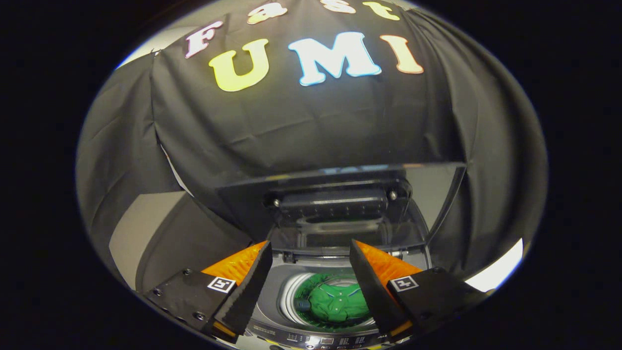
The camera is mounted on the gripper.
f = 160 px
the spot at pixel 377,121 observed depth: 66.0 centimetres
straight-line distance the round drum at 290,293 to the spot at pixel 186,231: 30.0 centimetres
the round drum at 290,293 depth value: 30.2 centimetres
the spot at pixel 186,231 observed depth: 22.2 centimetres
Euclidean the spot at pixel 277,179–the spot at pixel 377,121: 64.1 centimetres
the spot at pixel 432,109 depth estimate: 61.0 centimetres
